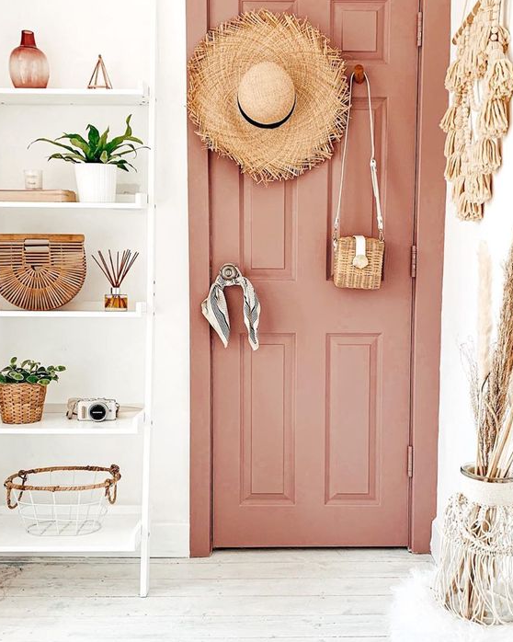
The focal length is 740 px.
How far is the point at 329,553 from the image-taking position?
282cm

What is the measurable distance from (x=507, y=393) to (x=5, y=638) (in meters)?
1.68

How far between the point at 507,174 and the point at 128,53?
4.76 feet

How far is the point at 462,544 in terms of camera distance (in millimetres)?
1473

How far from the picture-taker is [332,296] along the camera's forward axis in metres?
2.77

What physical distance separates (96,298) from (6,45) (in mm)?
957

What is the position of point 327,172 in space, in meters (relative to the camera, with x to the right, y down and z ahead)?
(0.26, -0.55, 2.73)

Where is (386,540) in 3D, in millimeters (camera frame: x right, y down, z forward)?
(506, 853, 2843)

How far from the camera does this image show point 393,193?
8.99 feet

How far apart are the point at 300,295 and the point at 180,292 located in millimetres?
449

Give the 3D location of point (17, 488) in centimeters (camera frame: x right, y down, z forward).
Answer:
(-83, 58, 259)

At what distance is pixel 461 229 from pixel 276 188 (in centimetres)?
69

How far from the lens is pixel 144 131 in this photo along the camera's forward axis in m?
2.74

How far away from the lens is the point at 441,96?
8.79ft

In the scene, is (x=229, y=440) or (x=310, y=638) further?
(x=229, y=440)

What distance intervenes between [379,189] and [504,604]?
1.67m

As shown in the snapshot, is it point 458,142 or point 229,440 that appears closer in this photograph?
point 458,142

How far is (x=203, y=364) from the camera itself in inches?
109

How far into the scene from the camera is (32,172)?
2.53m

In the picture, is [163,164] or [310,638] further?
[163,164]

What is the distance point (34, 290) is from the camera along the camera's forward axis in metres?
2.55
